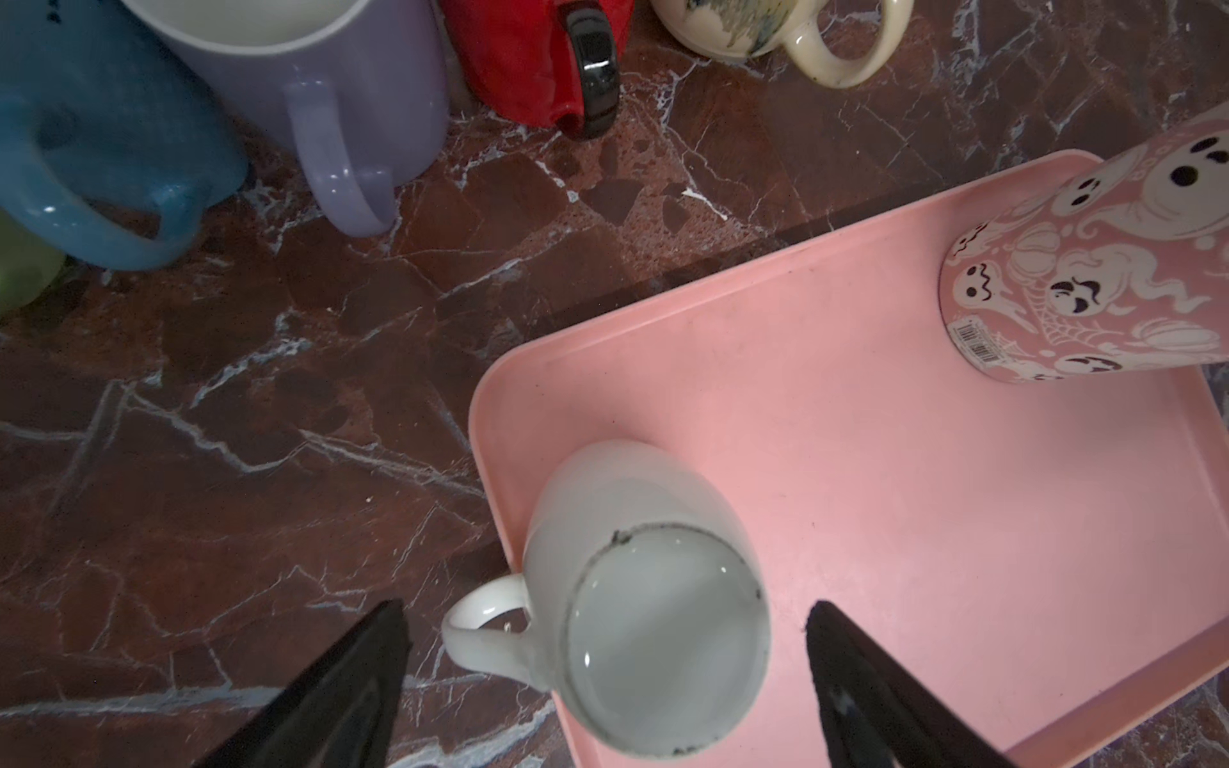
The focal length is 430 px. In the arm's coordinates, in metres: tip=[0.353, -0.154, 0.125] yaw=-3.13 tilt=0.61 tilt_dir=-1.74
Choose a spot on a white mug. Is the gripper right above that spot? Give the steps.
White mug: pixel (655, 599)
Spot straight below the gripper: (609, 615)
Offset right in the image ≈ 0.011 m
Offset up in the image ≈ 0.003 m
Image right, in the arm's axes = (cos(yaw), sin(yaw)) = (cos(-3.13), sin(-3.13)) = (-1.000, -0.012)
Image up, in the arm's axes = (-sin(yaw), cos(yaw)) = (0.012, -1.000)
Move = offset right × image right + offset up × image up = 0.011 × (-1.000, -0.012) + 0.003 × (0.012, -1.000) = (-0.011, -0.003) m
Goal = tip + move = (0.353, -0.154) + (-0.011, -0.003) = (0.342, -0.157) m
Distance to move = √((-0.011)² + (-0.003)²) = 0.011 m
Lined up (within 0.02 m)? 0.011 < 0.02, so yes
